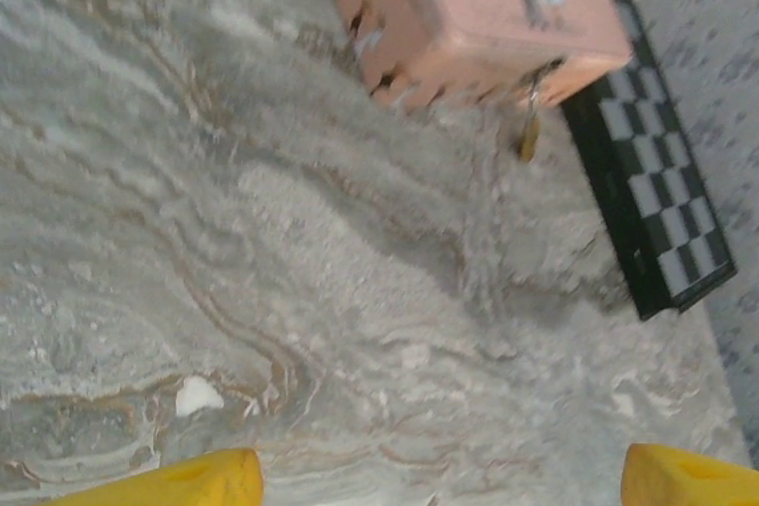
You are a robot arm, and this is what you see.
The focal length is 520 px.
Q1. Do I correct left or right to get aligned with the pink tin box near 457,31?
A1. Right

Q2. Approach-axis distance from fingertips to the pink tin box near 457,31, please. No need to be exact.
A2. 27 cm

